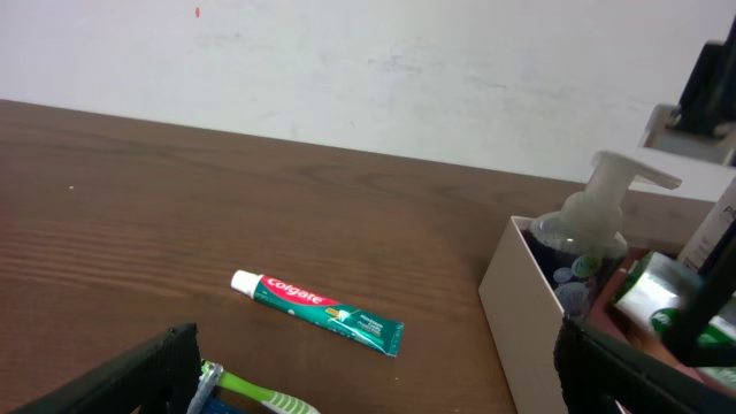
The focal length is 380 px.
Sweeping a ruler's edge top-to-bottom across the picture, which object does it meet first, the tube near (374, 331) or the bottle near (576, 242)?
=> The bottle
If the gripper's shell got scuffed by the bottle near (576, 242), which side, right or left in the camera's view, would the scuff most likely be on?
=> Right
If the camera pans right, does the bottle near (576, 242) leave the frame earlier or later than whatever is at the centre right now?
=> Later
